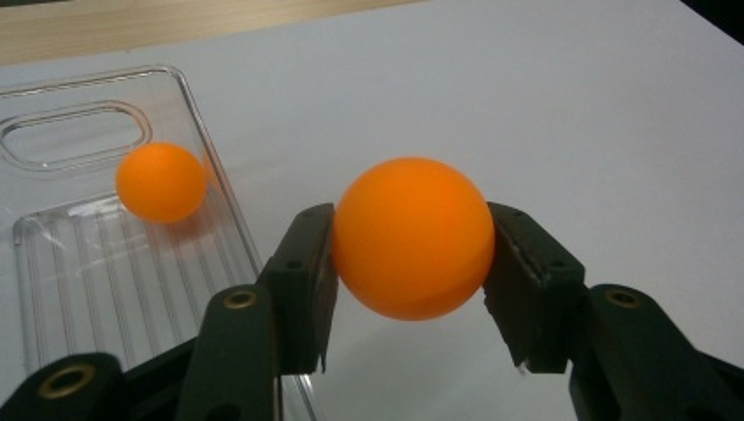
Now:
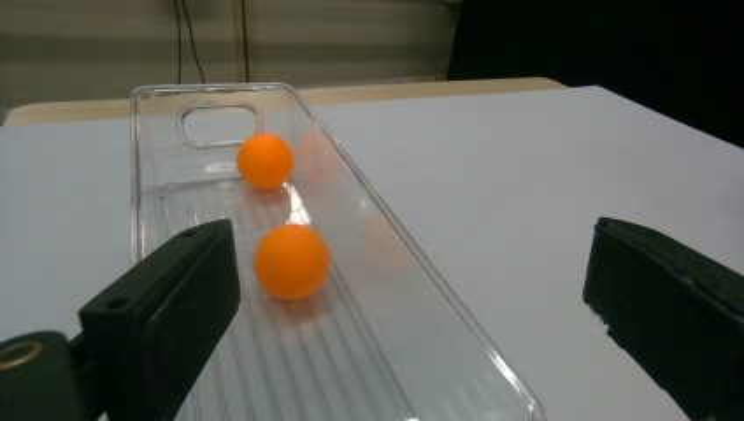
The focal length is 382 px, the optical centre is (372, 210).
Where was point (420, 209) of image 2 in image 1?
hidden
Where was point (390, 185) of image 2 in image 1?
[348, 182]
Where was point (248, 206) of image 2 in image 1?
[149, 246]
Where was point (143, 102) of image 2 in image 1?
out of view
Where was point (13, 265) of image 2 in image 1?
out of view
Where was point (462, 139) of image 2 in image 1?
[449, 86]
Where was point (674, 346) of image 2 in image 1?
on the gripper
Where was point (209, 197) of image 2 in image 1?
[90, 233]
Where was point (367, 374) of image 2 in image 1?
out of view
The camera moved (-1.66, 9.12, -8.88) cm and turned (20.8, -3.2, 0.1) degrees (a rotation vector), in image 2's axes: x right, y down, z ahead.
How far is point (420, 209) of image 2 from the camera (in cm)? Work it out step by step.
In image 1: hidden, so can't triangulate
Depth: about 29.9 cm
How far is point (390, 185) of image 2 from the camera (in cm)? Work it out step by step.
In image 1: (348, 182)
Lens distortion: small
With the camera's turn undone = (348, 182) rotated by (-20.8, 3.2, -0.1) degrees = (369, 324)
Parallax in y = 324 - 185 = 139 px
Pixels from centre = 324 - 210 = 114 px
Depth = (focal length * move down - pixels from centre * move ahead) / parallax = (382 * 9.12 - 114 * (-8.88)) / 139 = (3483.84 - (-1012.32)) / 139 = 4496.16 / 139 = 32.3 cm
